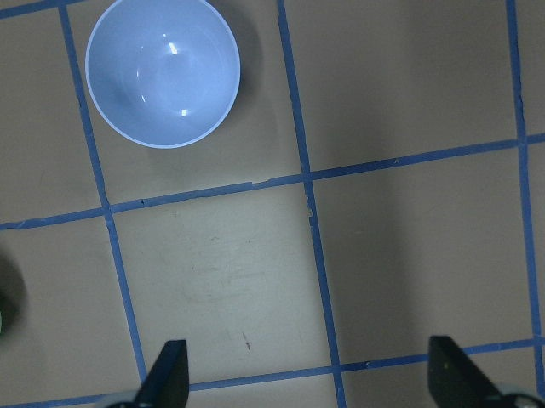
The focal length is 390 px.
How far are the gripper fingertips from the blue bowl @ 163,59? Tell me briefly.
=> The distance separating the blue bowl @ 163,59 from the fingertips is 0.374 m.
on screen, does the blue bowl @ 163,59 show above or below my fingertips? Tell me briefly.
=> In the shot, the blue bowl @ 163,59 is above the fingertips.
